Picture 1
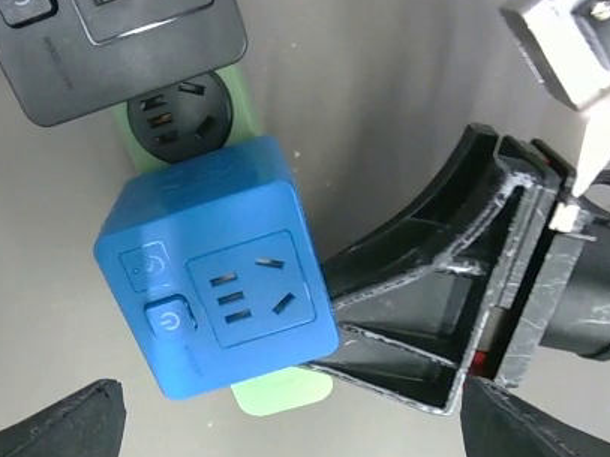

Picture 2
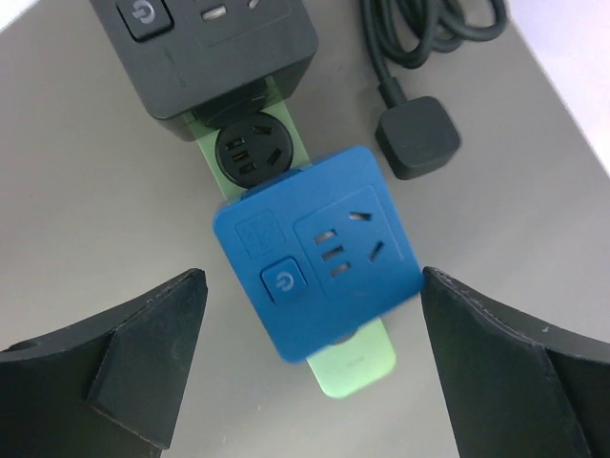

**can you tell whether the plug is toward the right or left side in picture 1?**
left

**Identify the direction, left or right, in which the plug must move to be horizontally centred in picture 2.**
left

